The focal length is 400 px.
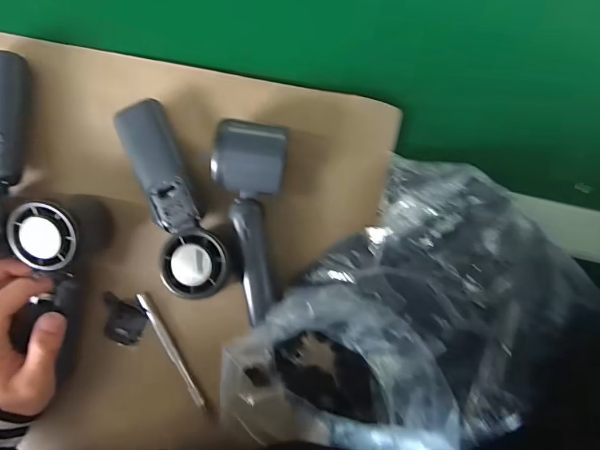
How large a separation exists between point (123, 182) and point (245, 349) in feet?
0.59

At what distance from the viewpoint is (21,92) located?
334 mm

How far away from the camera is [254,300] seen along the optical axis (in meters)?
0.32

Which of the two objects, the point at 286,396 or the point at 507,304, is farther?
the point at 286,396

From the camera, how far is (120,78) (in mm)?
342

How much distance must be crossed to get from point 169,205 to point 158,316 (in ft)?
0.36

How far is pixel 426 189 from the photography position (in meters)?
0.32

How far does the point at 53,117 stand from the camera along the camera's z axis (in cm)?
34.8

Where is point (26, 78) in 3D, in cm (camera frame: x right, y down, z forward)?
(-22.5, -12.0, 33.8)

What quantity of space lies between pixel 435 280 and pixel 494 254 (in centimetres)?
5.0

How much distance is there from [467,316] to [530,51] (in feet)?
1.80

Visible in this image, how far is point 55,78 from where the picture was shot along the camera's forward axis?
344 millimetres

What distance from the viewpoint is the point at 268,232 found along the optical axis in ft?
1.11

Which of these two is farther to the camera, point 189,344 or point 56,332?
point 189,344

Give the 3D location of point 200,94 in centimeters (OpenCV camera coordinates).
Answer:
(-8.4, -11.0, 34.8)

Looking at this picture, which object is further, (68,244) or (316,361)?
(316,361)

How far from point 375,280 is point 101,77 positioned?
0.28 m

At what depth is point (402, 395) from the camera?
1.096 ft

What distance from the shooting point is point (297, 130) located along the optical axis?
342 millimetres

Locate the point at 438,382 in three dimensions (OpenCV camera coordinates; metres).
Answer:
(0.117, 0.133, 0.321)

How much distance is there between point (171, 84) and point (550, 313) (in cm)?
36.4
